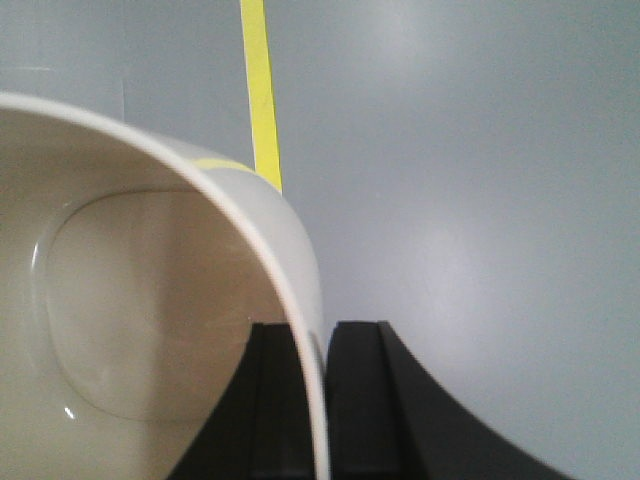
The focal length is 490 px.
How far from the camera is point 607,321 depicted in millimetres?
1026

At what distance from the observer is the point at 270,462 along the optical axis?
75 millimetres

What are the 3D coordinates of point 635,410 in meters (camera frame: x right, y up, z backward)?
(0.587, -0.348, -0.924)

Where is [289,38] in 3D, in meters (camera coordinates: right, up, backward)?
(-0.067, 0.417, -1.116)

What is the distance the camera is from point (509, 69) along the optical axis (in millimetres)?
1210

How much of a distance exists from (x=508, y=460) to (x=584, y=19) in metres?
1.361

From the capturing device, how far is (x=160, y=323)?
0.204 m

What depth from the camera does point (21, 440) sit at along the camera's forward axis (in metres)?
0.179

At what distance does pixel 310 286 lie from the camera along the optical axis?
11.3 cm

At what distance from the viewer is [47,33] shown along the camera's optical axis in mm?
1123

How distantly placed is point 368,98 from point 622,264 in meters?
0.671

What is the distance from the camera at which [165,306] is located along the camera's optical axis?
198 millimetres

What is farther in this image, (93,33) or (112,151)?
(93,33)

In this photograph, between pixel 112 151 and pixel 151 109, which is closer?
pixel 112 151

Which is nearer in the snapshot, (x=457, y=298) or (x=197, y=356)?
(x=197, y=356)

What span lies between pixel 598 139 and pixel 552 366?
53.2 centimetres

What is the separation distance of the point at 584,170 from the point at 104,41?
1222mm

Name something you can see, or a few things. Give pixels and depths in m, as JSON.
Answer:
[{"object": "white bin", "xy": [130, 330], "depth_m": 0.213}]
